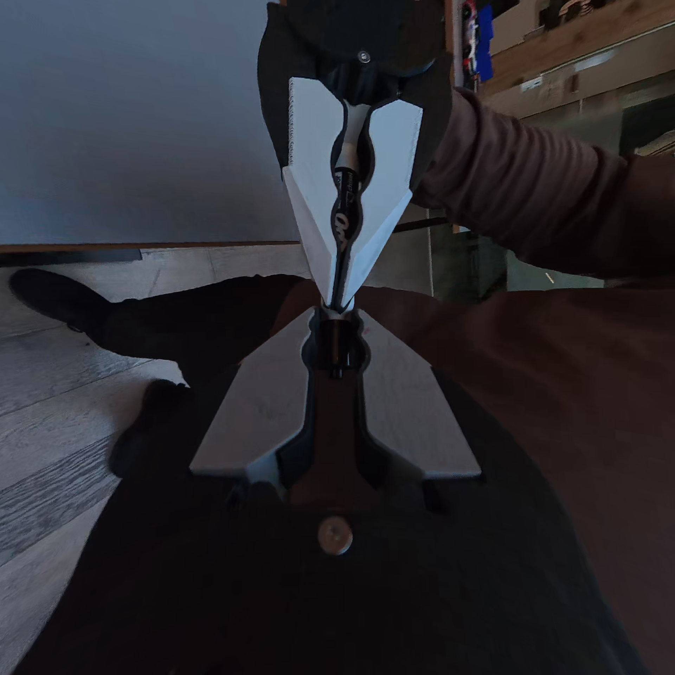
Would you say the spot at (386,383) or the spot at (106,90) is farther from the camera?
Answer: The spot at (106,90)
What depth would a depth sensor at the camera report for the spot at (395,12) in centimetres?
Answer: 12.3 cm
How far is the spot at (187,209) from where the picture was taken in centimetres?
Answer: 25.1 cm
